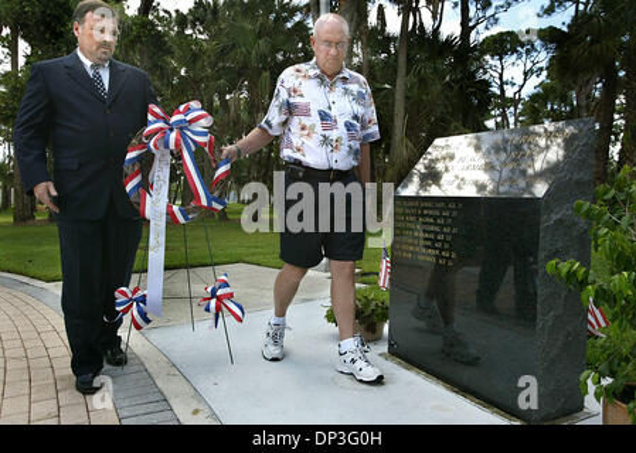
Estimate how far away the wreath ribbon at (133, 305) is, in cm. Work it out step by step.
Opposite edges: (136, 286), (136, 330)
Actual span ≈ 23.8 cm
Span in pixels = 330 - 286 = 44 px
Focal length ≈ 460 px
Distance from the camera = focal length × actual span / span in pixels = 460 × 23.8 / 44 = 248.8 cm
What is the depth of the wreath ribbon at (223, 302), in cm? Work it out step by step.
Opposite edges: (218, 276), (241, 322)
Actual span ≈ 30.6 cm
Span in pixels = √((241 - 218)² + (322 - 276)²) = 51 px
Distance from the camera = focal length × actual span / span in pixels = 460 × 30.6 / 51 = 276.0 cm
